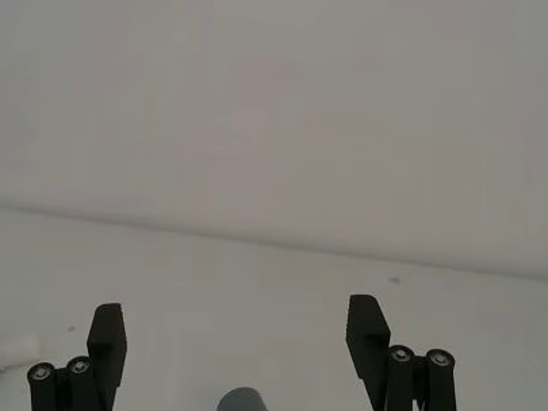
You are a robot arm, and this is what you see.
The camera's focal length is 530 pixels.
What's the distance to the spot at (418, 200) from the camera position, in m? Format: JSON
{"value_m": 0.515}
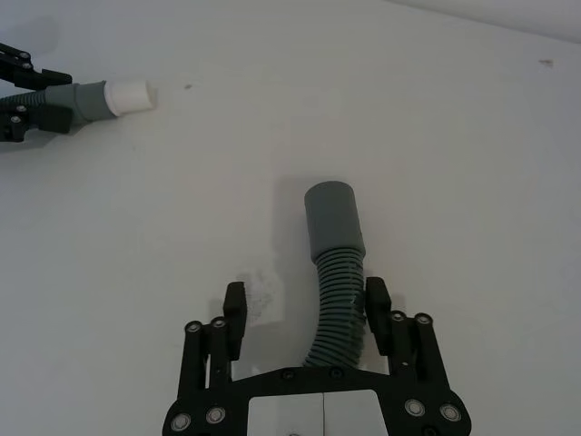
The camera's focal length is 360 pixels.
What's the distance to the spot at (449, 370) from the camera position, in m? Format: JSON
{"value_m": 0.161}
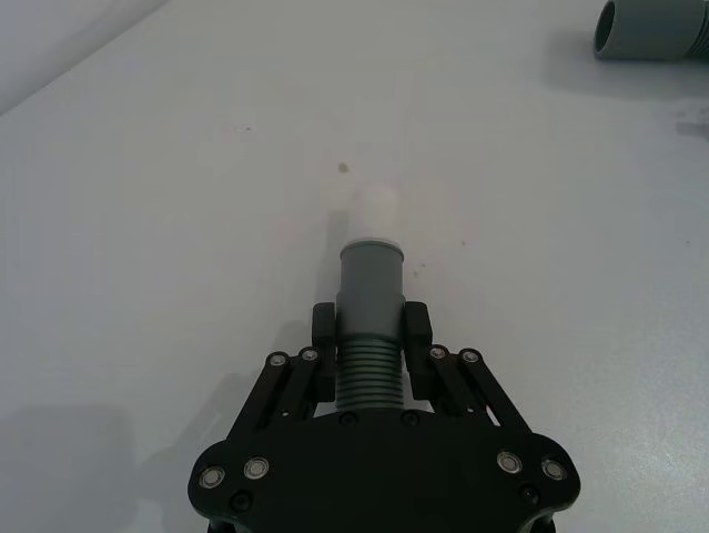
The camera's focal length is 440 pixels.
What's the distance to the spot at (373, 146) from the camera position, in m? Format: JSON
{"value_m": 0.228}
